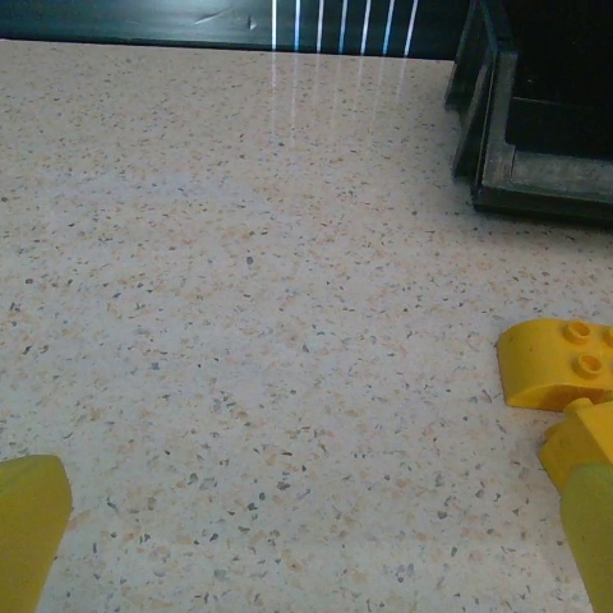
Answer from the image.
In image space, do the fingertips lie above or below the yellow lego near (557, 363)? below
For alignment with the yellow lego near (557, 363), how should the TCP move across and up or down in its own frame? right 90 mm, down 30 mm
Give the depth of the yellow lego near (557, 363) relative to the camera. 183 mm
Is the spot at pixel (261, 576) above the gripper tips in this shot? no
